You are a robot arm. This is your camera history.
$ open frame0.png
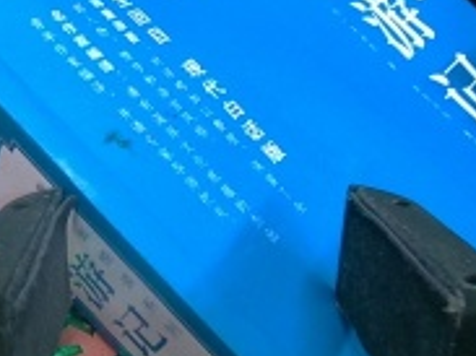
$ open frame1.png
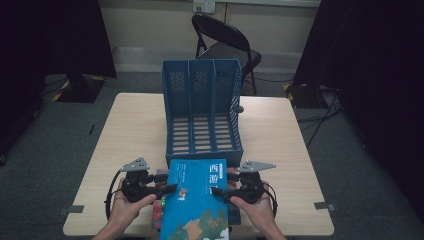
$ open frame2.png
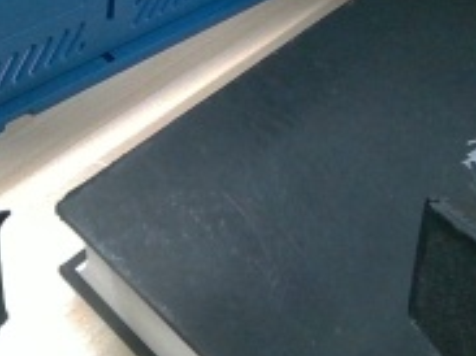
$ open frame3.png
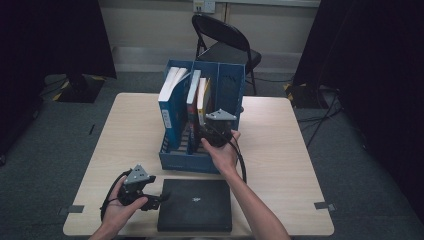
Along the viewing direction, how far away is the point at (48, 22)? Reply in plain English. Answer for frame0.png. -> It's 0.105 m away.
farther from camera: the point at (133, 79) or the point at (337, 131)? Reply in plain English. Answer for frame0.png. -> The point at (337, 131).
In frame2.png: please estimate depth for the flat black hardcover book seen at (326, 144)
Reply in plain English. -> I'd say 0.161 m.
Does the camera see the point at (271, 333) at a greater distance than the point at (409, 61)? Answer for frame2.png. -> nope
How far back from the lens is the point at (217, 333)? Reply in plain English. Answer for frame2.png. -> I'd estimate 0.122 m.
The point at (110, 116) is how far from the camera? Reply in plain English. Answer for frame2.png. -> The point at (110, 116) sits about 0.196 m away.
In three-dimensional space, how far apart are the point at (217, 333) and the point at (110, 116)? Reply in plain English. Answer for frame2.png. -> Around 0.101 m, point to point.
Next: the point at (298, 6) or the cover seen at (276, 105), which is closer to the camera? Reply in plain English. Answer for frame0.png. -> The nearer one is the cover seen at (276, 105).
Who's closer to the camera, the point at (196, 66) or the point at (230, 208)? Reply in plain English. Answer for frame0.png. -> Should be the point at (230, 208).
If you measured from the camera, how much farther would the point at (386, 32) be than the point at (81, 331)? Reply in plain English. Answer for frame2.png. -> About 0.046 m further away.
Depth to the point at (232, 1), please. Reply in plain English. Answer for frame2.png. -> About 0.238 m.
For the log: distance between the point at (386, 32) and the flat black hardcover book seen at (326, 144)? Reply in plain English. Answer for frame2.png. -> My estimate is 0.058 m.
